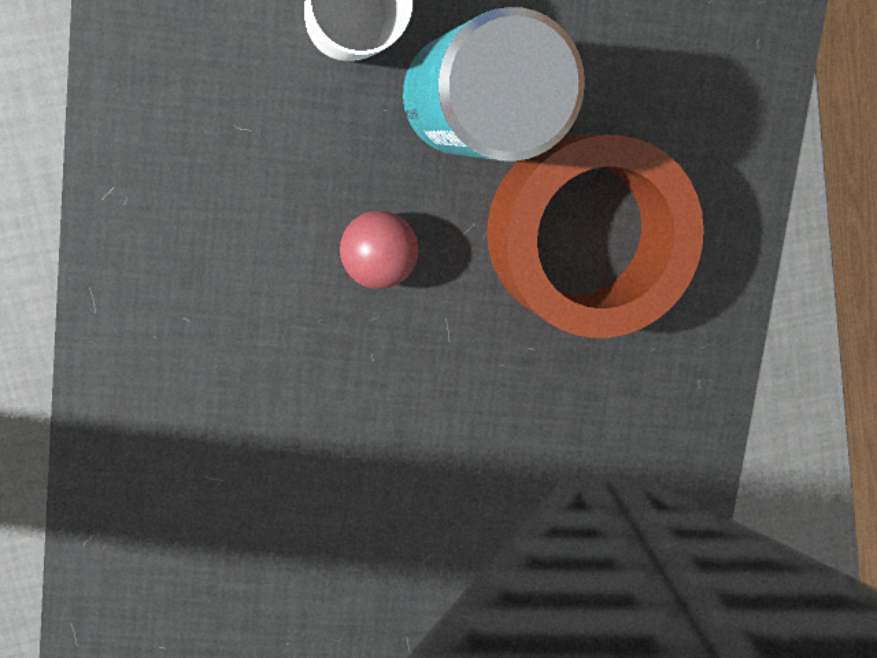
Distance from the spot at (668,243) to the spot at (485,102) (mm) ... 163 mm
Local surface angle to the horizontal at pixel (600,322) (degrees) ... 0 degrees
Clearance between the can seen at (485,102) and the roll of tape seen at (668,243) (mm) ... 17 mm
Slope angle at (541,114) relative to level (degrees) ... 0 degrees
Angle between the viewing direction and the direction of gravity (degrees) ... 15 degrees
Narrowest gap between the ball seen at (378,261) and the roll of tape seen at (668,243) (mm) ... 44 mm
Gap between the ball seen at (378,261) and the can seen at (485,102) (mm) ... 42 mm
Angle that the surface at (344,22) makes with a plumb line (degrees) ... 90 degrees
